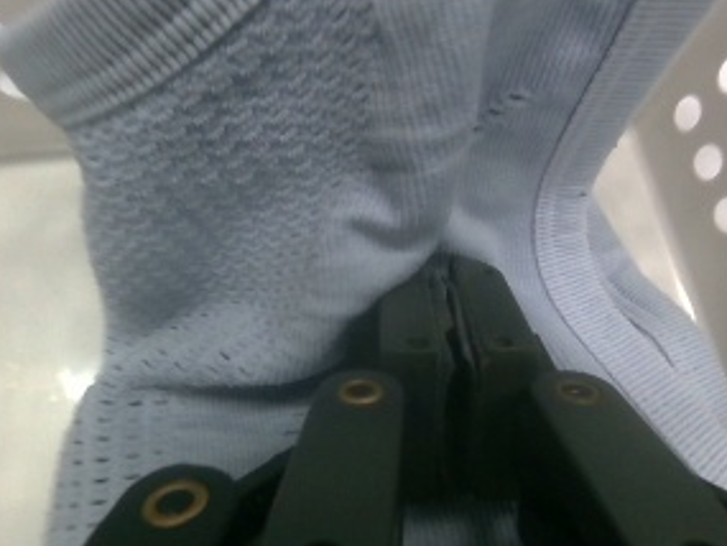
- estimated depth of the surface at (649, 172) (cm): 15.7
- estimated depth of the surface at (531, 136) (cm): 9.1
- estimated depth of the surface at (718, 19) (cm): 12.9
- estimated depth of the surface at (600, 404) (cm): 6.8
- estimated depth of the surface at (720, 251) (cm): 13.7
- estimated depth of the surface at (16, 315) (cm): 12.6
